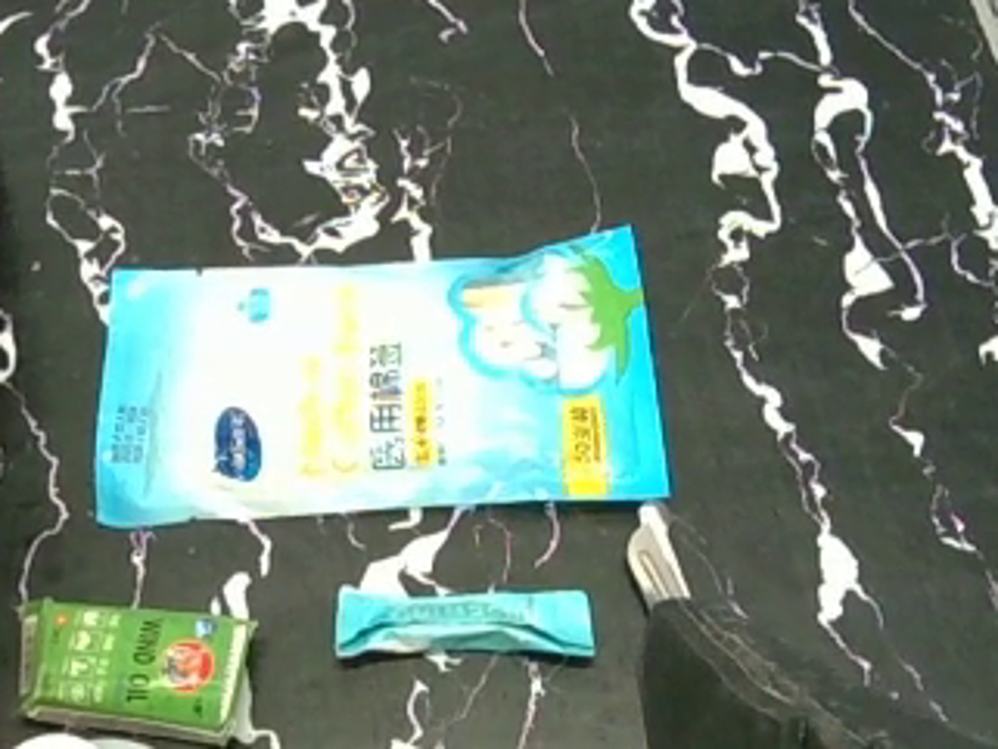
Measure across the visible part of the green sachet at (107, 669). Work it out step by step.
Actual span ~ 6.3 cm
Edges: (24, 662), (244, 683)
Span in the image = sqrt((244 - 24)**2 + (683 - 662)**2) = 221 px
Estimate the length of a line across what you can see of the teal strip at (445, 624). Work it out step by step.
Actual span ~ 7.4 cm
Edges: (337, 624), (592, 624)
Span in the image = 592 - 337 = 255 px
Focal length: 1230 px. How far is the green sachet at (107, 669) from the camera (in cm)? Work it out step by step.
Depth = focal length * actual span / span in the image = 1230 * 6.3 / 221 = 35.1 cm
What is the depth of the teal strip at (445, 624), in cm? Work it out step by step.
Depth = focal length * actual span / span in the image = 1230 * 7.4 / 255 = 35.7 cm
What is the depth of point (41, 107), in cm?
46.8
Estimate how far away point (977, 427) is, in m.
0.37
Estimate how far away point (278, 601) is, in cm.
36.9
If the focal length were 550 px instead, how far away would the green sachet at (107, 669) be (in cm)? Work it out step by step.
Depth = focal length * actual span / span in the image = 550 * 6.3 / 221 = 15.7 cm
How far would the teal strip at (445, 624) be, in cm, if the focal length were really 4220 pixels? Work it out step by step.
Depth = focal length * actual span / span in the image = 4220 * 7.4 / 255 = 122.5 cm
